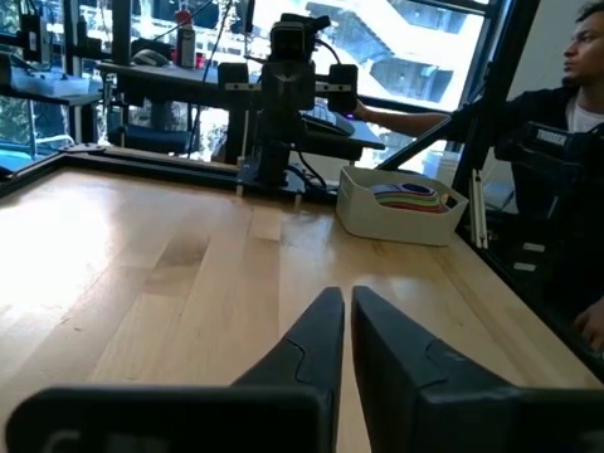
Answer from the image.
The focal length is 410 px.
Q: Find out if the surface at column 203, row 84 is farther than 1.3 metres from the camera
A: no
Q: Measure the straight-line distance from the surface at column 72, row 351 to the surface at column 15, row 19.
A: approximately 3.485 metres
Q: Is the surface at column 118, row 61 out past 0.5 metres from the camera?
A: yes
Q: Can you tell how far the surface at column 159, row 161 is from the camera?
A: approximately 0.786 metres
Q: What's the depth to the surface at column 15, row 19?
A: approximately 2.853 metres
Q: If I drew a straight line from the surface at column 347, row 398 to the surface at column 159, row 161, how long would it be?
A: approximately 0.617 metres
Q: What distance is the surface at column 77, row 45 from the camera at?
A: approximately 3.181 metres
